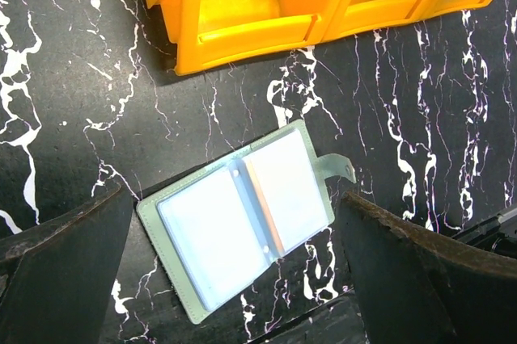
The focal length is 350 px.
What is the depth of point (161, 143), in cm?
25.3
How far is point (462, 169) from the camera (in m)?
0.424
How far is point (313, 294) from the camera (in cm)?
32.8
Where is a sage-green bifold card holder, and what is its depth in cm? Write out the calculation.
Position in the image: (242, 211)
Endpoints: (163, 265), (351, 165)
Apparent size = sqrt((351 - 163)^2 + (265 - 165)^2) = 213 px
Actual size: about 16.6 cm
Distance = focal length * actual size / apparent size = 350 * 16.6 / 213 = 27.3 cm
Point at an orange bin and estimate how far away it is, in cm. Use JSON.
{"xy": [249, 6], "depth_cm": 27.3}
